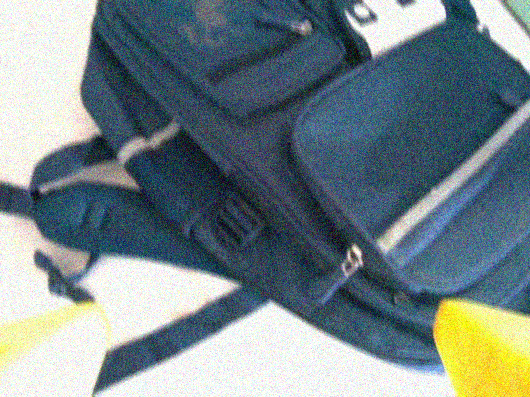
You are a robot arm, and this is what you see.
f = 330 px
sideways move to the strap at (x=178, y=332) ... left 2.9 in
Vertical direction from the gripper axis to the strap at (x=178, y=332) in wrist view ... down
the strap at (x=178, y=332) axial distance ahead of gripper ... 4.6 in
